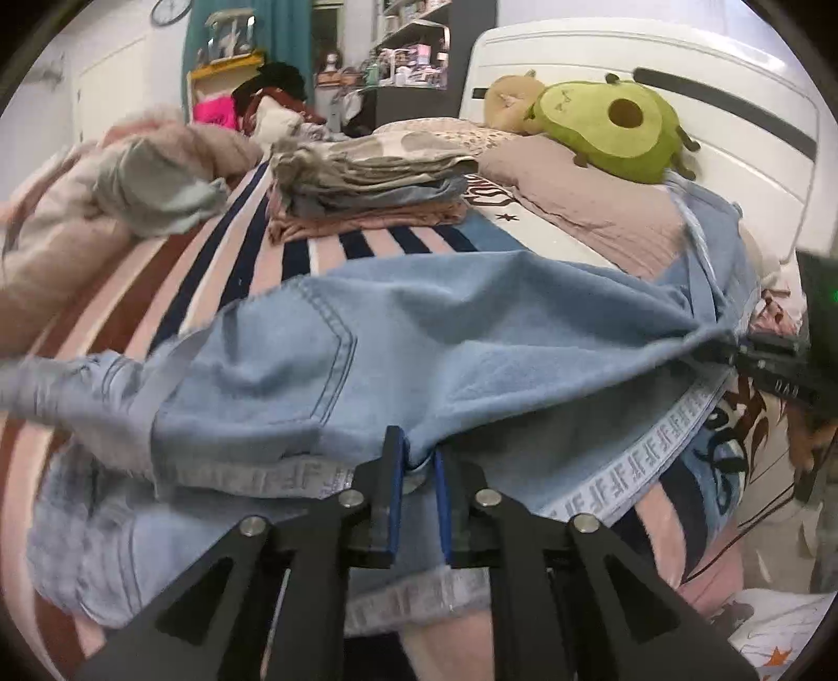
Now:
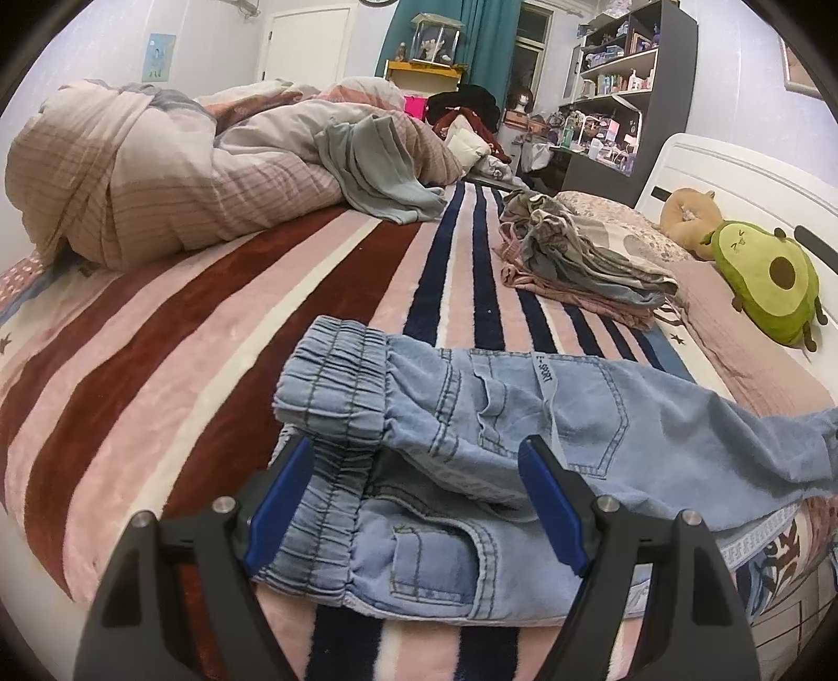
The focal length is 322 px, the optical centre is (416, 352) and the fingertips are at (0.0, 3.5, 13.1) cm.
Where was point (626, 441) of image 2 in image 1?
[357, 364]
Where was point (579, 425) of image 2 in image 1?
[260, 375]
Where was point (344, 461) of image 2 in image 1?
[74, 491]
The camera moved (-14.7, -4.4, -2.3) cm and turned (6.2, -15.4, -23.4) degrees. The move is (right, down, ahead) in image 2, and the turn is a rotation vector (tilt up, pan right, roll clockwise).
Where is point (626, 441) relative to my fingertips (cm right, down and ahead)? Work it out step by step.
Match in image 1: (357, 364)
Lens distortion: too large to triangulate
Depth by eye ~ 19.1 cm
Right of the camera ~ 15.3 cm
Down from the camera ~ 6.5 cm
Offset = (right, down, depth) - fingertips = (15.3, 6.5, 19.1) - (0.0, 3.5, 13.1) = (15.3, 3.0, 6.0) cm
Between the fingers? no
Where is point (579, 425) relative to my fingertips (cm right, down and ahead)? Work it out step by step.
Match in image 1: (260, 375)
Lens distortion: too large to triangulate
Depth by eye ~ 19.3 cm
Right of the camera ~ 11.0 cm
Down from the camera ~ 4.9 cm
Offset = (right, down, depth) - fingertips = (11.0, 4.9, 19.3) - (0.0, 3.5, 13.1) = (11.0, 1.4, 6.2) cm
Between the fingers? no
